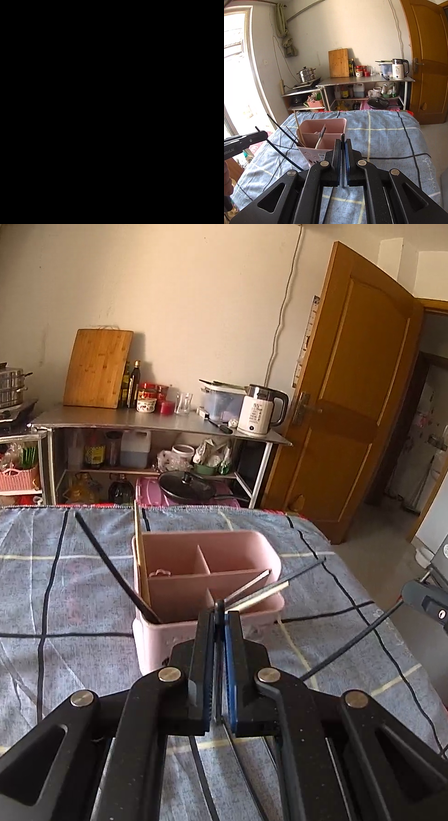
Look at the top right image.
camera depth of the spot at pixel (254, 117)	302 cm
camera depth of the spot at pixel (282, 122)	156 cm
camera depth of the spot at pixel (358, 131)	45 cm
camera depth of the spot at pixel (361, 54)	136 cm
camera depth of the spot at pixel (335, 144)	11 cm
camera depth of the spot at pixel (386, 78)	107 cm
